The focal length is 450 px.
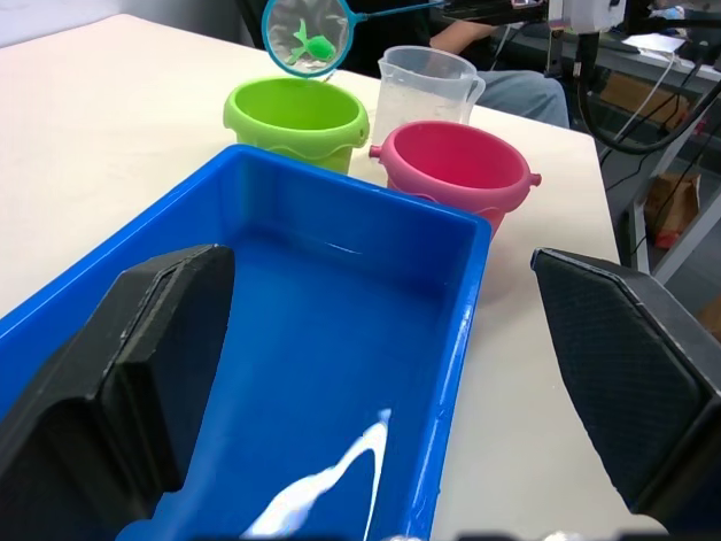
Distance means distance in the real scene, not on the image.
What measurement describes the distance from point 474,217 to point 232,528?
0.230 metres

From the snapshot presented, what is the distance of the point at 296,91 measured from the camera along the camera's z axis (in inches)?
16.85

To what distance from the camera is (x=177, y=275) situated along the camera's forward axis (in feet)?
0.237

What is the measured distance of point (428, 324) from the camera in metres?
0.322

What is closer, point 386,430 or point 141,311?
point 141,311

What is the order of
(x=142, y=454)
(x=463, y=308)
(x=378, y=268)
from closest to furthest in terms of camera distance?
(x=142, y=454) < (x=463, y=308) < (x=378, y=268)

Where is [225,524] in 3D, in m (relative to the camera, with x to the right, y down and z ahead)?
(-0.063, 0.119, 0.211)

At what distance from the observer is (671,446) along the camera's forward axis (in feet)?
0.200

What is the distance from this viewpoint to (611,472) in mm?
73

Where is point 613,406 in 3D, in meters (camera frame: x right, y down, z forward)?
(0.041, 0.022, 0.072)

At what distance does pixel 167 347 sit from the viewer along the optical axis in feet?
0.209

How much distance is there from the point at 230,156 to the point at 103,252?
0.392 ft

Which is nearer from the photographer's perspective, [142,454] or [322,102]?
[142,454]

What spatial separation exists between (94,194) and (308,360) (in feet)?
0.796

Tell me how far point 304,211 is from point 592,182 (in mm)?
396

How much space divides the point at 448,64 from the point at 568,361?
0.457m

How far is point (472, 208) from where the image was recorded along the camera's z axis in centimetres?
32.5

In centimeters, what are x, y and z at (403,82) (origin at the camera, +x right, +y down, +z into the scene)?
(4.3, -18.9, 45.4)

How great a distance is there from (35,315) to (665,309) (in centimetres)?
23.3

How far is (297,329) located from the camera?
0.990 feet

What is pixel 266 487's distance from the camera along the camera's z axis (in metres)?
0.226

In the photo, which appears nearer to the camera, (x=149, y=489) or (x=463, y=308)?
(x=149, y=489)

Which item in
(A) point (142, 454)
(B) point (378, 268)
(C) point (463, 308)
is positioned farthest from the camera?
(B) point (378, 268)
